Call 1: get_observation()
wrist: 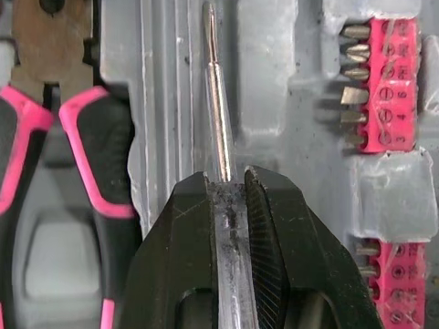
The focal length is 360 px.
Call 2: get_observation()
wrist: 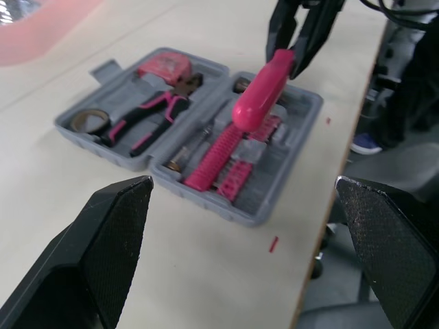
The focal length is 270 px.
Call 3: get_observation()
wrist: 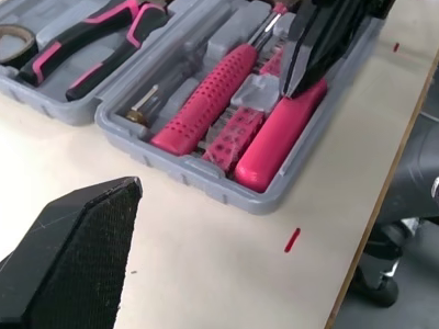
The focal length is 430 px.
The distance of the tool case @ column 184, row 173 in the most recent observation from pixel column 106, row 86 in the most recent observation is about 8.4 cm.
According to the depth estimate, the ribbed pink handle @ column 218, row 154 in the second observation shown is 26.0 cm from the camera.
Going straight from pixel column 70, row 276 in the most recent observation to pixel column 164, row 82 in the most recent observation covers 21.5 cm.
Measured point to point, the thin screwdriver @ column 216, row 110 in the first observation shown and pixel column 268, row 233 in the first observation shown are 5.2 cm apart.
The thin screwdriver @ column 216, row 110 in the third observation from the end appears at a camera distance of 11.1 cm.
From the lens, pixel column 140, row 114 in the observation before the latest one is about 30.1 cm away.
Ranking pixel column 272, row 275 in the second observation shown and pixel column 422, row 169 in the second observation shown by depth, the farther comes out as pixel column 422, row 169 in the second observation shown.
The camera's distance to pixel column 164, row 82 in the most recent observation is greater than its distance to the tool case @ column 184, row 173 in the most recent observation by 4.5 cm.
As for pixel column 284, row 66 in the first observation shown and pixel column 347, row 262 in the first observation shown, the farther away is pixel column 284, row 66 in the first observation shown.
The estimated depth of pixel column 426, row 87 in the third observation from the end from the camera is 12.8 cm.
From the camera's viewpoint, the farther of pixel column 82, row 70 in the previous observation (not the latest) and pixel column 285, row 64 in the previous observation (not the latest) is pixel column 82, row 70 in the previous observation (not the latest).
